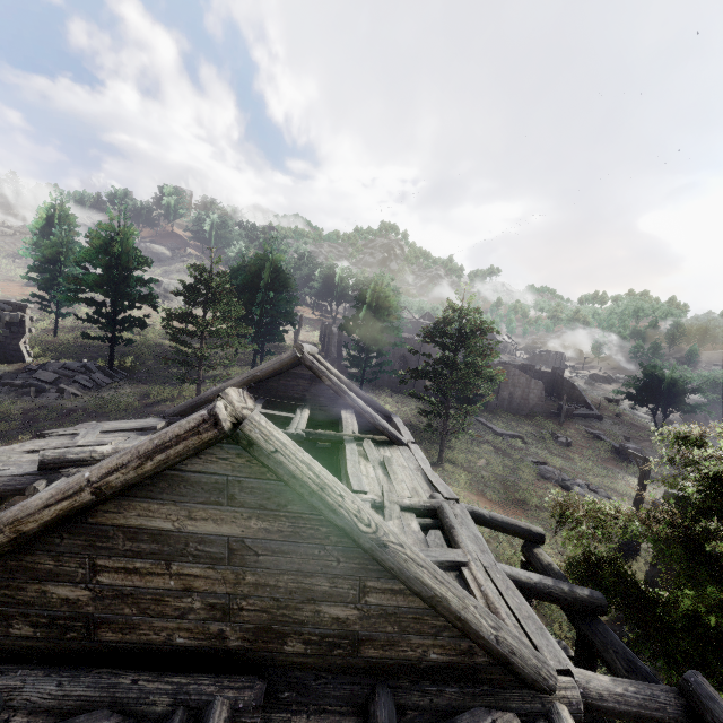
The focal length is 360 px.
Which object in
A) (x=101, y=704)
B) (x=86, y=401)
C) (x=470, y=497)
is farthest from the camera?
(x=86, y=401)

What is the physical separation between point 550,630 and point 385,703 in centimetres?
1104

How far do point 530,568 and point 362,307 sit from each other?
79.3ft

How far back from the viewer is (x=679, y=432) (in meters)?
8.25

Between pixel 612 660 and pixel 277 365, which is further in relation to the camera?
pixel 277 365

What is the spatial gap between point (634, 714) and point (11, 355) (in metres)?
35.1

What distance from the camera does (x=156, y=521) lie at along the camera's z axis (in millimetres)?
3943

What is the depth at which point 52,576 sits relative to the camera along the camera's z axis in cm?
394

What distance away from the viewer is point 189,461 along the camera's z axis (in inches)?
153

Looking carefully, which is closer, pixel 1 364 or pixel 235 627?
pixel 235 627

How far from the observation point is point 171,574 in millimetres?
4035

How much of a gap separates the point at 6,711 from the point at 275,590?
9.16 feet

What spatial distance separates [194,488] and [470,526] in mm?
6590

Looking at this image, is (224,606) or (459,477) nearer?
(224,606)

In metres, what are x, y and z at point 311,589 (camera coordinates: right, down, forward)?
(-0.58, 2.63, 4.18)

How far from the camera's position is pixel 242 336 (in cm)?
3706

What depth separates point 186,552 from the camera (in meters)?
4.02

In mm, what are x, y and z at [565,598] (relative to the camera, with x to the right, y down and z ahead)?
(3984, 4624, 7062)

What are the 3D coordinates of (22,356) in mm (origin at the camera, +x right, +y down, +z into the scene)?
(-23814, -357, 25359)

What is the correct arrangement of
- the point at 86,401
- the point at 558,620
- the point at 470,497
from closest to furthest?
the point at 558,620
the point at 470,497
the point at 86,401

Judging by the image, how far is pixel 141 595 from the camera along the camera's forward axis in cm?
404

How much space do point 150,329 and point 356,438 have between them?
3578 cm

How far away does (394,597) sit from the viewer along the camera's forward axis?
4.28 metres
